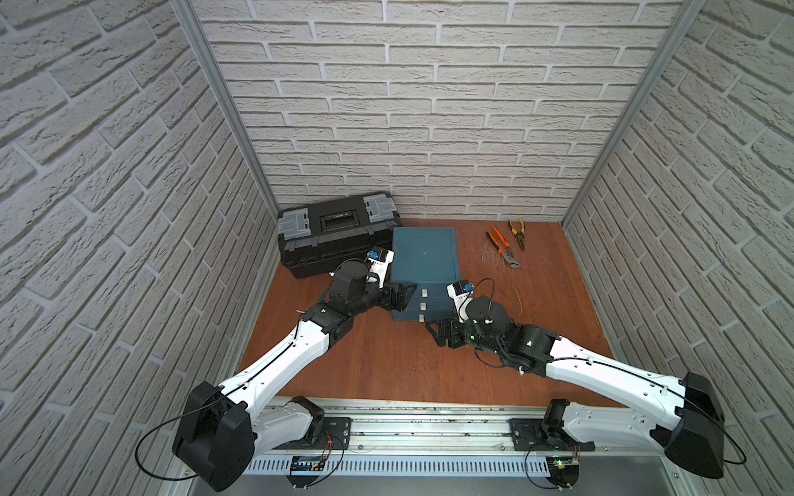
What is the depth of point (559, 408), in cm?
67.0
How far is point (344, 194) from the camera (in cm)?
116.7
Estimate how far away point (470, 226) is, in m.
1.234
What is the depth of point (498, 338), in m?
0.561
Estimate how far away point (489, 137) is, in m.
0.990
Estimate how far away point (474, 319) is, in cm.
56.5
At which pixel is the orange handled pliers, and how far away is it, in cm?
(504, 247), 114.9 cm
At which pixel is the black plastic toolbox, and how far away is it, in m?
(321, 239), 0.942 m
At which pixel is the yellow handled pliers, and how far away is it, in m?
(519, 234), 1.186 m
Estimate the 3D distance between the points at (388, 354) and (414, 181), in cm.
61.8
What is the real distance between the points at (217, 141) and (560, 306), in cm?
117.2
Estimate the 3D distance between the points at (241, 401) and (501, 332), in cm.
43.6
